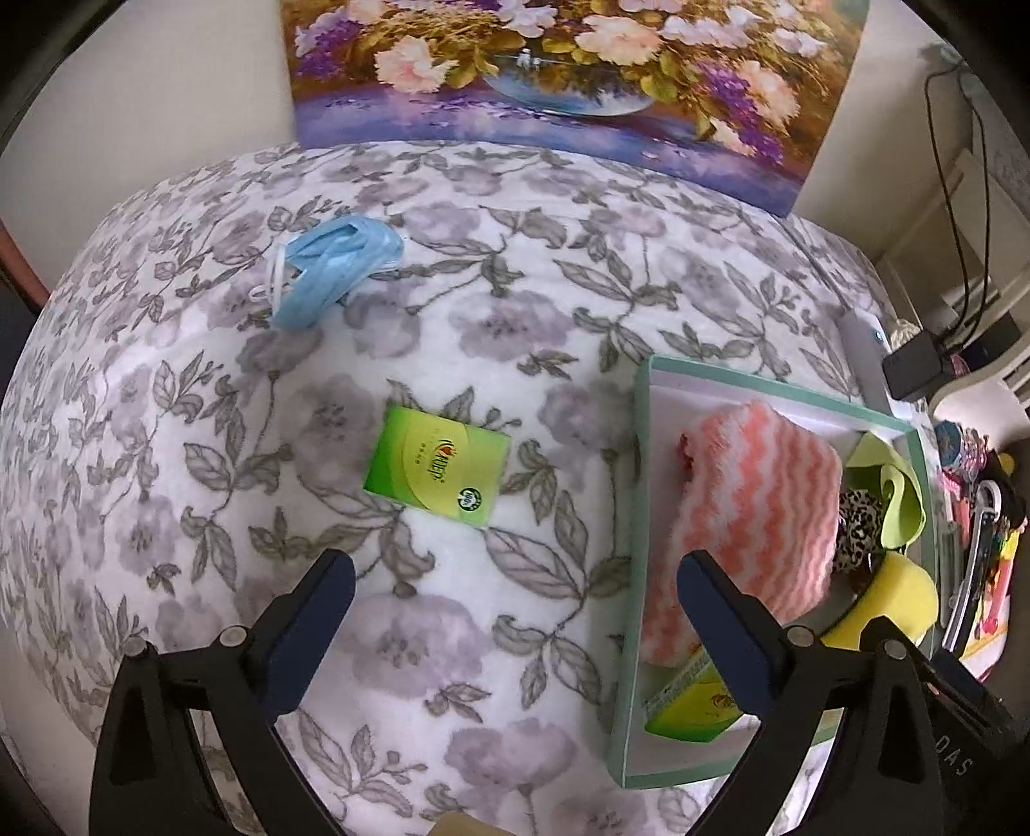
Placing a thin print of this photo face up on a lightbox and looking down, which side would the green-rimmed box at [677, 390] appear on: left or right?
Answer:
right
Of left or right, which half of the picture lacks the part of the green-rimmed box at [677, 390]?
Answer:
left
